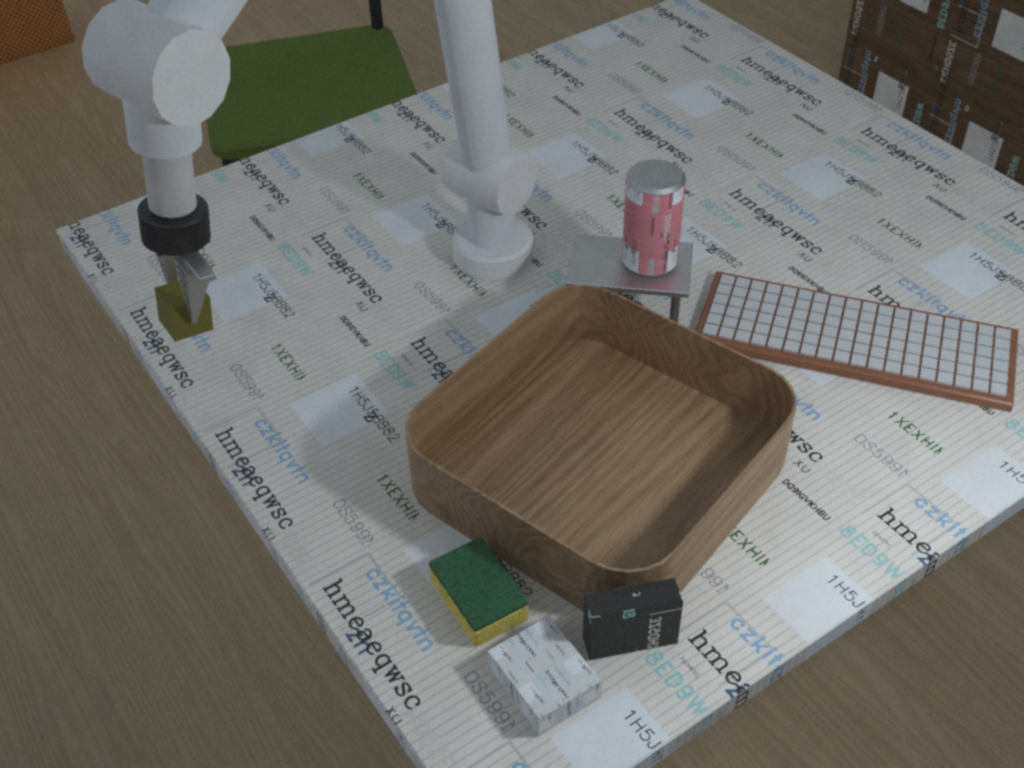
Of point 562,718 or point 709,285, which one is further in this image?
point 709,285

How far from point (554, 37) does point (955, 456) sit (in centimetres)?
257.9

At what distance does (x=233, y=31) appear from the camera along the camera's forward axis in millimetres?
3626

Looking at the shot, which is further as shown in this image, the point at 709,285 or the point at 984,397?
the point at 709,285

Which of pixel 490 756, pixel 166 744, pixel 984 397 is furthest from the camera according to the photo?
pixel 166 744

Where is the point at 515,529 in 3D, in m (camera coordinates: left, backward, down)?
(-0.003, -1.120, 0.139)

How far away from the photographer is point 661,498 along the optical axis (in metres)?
1.220

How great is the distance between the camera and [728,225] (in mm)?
1548

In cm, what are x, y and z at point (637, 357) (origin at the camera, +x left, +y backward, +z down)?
(-14.5, -136.3, -3.1)

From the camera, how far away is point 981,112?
2868 millimetres

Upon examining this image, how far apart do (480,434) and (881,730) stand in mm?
1031

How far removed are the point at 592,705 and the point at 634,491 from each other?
0.826ft

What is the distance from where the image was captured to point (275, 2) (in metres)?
3.753

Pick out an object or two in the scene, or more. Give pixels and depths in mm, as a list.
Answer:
- keyboard (863, 340): 1361 mm
- bin (600, 444): 1275 mm

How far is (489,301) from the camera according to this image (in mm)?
1452

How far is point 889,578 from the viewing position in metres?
1.146

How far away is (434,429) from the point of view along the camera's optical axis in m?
1.258

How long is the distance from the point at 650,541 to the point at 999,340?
0.502 meters
